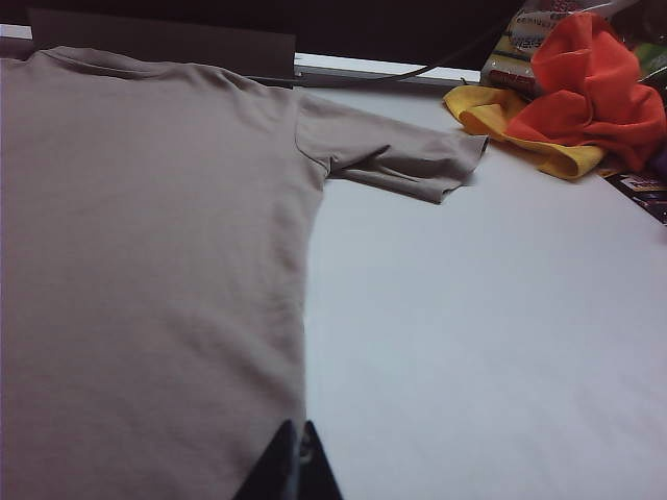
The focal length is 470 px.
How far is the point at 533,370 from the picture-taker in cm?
29.0

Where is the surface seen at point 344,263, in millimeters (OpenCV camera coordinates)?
(4, 11, 355)

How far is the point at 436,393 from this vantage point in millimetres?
267

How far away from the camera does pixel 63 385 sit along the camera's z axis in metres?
0.24

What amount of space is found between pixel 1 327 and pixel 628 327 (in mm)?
398

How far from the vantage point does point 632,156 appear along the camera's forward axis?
21.51 inches

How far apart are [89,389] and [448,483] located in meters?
0.18

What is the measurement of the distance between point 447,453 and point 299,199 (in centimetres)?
24.3

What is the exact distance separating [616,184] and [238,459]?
49.0 centimetres

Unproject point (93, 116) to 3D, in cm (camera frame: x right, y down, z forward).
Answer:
(-26.6, -14.3, 51.5)

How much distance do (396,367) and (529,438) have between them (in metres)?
0.08

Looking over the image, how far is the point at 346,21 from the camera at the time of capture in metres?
0.71

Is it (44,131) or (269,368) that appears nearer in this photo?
(269,368)

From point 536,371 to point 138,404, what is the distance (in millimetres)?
226

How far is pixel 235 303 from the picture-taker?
12.05 inches

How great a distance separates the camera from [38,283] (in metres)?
0.30

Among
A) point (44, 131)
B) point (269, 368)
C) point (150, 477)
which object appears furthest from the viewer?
point (44, 131)

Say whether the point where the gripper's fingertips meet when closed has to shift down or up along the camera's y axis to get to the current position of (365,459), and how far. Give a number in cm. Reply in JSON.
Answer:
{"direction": "down", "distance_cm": 6.5}

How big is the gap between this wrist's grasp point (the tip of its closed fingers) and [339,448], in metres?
0.15

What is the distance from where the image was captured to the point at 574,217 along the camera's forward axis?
45.3 centimetres

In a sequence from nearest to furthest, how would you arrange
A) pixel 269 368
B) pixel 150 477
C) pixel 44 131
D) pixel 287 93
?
pixel 150 477 → pixel 269 368 → pixel 44 131 → pixel 287 93

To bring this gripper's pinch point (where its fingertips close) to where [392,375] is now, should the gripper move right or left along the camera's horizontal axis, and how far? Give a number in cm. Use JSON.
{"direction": "right", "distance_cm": 3.9}

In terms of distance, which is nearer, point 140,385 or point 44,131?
point 140,385

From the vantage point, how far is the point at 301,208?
0.40m

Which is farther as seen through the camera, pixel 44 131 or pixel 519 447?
pixel 44 131

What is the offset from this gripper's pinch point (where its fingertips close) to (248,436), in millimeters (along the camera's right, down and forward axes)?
(-36, 55, 137)

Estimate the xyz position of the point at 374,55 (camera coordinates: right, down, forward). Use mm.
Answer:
(56, -307, 756)
